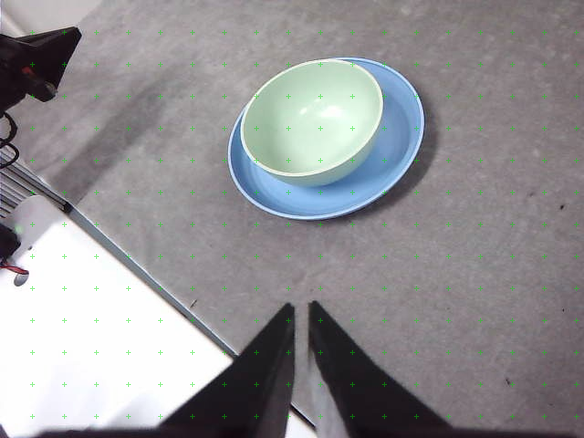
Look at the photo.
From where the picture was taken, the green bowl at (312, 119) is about 43 centimeters away.
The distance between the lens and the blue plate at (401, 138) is 40 centimeters.
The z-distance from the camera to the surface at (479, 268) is 33 centimeters.
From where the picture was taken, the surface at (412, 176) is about 38 centimeters away.
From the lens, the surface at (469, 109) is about 40 centimeters away.
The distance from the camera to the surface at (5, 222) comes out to 50 centimeters.
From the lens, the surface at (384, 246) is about 36 centimeters away.
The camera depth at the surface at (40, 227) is 48 centimeters.
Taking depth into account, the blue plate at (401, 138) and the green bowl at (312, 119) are 10 centimeters apart.
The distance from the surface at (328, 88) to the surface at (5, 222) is 42 centimeters.
